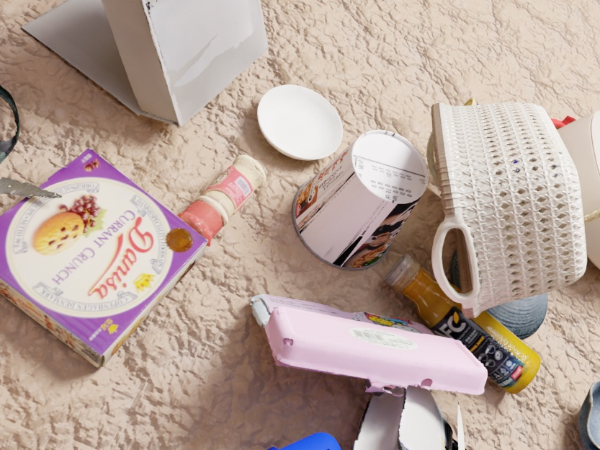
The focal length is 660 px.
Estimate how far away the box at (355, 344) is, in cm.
61.8
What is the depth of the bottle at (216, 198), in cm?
67.6
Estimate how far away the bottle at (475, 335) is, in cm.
71.8
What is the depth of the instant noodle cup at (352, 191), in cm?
70.4
